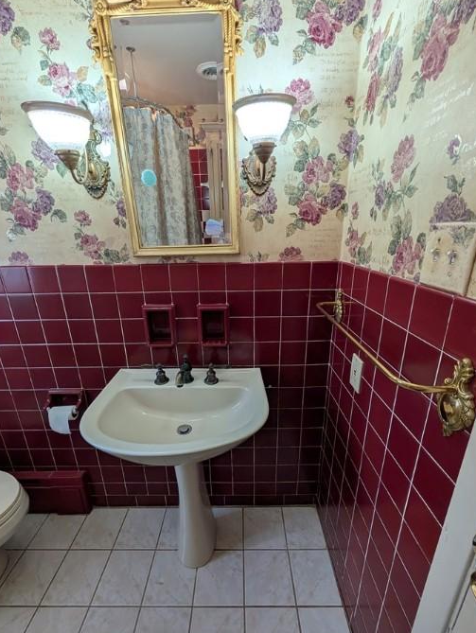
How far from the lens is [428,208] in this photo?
0.65 metres

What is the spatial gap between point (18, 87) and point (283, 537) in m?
2.13

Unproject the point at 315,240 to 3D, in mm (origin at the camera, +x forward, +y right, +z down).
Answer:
(1144, 298, -290)

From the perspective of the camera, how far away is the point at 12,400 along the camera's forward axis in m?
1.34

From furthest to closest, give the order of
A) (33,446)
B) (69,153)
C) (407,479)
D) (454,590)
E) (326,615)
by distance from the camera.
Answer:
(33,446) > (326,615) > (69,153) > (407,479) > (454,590)

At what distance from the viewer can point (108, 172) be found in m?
1.08

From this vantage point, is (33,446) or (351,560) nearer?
(351,560)

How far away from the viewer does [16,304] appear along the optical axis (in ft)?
3.93

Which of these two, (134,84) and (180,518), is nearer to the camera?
(134,84)

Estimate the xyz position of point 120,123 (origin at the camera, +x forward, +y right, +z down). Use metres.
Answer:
(1.03, -0.41, -0.67)

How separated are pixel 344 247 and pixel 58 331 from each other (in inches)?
48.1

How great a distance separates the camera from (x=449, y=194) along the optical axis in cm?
58

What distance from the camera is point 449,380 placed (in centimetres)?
57

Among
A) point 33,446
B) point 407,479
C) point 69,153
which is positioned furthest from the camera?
point 33,446

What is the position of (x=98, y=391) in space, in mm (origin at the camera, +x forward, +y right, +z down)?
(1325, -639, 346)

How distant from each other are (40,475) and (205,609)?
3.27 feet

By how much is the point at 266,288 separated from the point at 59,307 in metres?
0.86

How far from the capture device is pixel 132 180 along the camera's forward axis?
108 centimetres

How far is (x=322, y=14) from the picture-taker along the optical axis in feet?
3.10

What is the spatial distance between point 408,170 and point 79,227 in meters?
1.10

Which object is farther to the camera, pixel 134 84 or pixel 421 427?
pixel 134 84

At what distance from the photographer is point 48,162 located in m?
1.06

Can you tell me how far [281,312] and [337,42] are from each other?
0.91m
